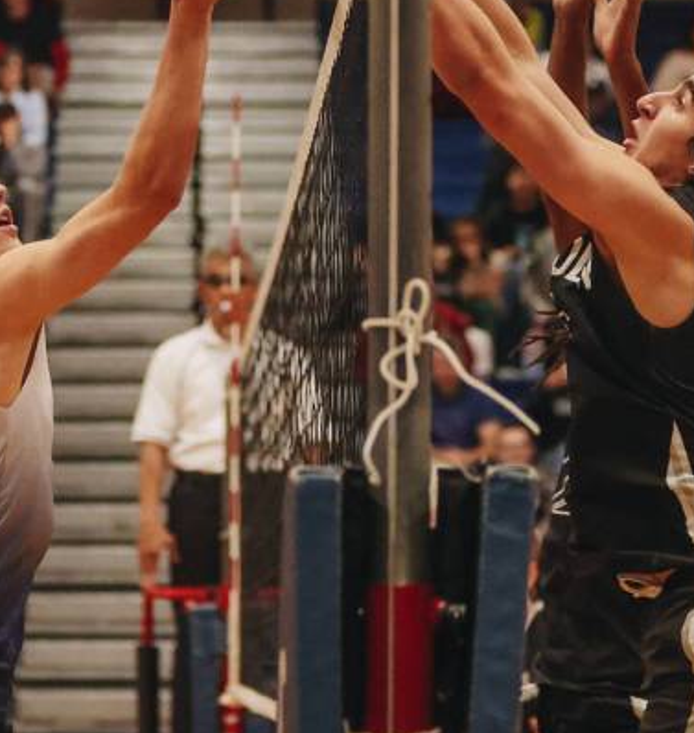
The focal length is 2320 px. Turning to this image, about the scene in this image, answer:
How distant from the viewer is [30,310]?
14.5 feet

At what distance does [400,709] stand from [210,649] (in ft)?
13.9

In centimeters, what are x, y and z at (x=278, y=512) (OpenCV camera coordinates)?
(-18, 39, 617)

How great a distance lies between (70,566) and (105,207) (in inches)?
387

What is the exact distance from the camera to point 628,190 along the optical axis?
13.2ft

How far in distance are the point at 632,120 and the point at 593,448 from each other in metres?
1.03

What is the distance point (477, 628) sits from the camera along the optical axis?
3.62 m

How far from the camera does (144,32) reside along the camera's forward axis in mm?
19832

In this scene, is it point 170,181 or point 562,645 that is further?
point 562,645

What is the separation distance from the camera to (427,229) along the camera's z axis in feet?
12.4

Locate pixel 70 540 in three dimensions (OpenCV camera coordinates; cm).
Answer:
(-169, 107, 1427)

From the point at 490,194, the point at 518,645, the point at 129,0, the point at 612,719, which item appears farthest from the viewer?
the point at 129,0

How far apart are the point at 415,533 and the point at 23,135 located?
13.0 m

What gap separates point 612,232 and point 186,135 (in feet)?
2.61

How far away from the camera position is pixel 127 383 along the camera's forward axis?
613 inches

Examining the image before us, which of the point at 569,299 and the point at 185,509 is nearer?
the point at 569,299

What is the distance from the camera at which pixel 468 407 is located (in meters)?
13.1

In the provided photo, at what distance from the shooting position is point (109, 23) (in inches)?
808

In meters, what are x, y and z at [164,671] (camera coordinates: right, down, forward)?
(-1.00, 1.68, 12.81)

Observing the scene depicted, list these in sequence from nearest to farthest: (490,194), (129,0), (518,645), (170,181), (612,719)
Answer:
(518,645) < (170,181) < (612,719) < (490,194) < (129,0)

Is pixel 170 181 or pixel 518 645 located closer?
pixel 518 645

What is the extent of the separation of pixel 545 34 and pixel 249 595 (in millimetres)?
13187

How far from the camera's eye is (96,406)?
1524 cm
